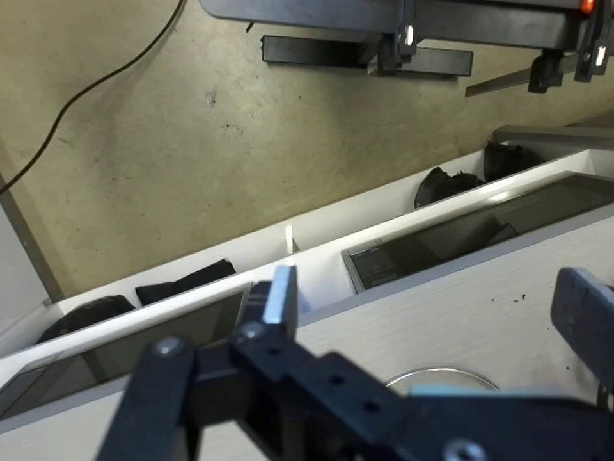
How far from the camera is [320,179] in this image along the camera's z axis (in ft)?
5.181

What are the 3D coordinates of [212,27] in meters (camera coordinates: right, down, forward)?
(-0.289, -0.621, 1.464)

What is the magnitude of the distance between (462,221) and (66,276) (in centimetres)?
135.2

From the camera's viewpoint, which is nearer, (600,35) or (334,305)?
(600,35)

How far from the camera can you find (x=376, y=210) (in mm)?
1483

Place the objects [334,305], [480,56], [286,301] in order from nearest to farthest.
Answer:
1. [286,301]
2. [334,305]
3. [480,56]

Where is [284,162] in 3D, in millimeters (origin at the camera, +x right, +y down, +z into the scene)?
(-72, -224, 1566)

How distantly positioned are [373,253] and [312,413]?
862 millimetres

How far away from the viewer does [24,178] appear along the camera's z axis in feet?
5.187

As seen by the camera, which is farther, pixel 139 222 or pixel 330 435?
pixel 139 222

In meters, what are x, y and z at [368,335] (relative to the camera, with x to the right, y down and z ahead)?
(0.080, 0.137, 0.610)

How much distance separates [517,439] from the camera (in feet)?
0.271

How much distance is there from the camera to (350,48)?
1427mm

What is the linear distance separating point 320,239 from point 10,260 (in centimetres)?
92.4

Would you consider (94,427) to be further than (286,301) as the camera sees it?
Yes

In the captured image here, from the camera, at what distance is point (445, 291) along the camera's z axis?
0.600m

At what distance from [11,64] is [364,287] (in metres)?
1.369

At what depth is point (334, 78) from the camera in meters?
1.503

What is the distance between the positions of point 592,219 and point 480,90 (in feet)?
1.034

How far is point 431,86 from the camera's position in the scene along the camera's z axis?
1506 mm

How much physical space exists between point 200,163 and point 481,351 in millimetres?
1181

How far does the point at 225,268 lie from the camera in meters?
1.474

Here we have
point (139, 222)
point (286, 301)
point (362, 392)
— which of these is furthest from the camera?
point (139, 222)
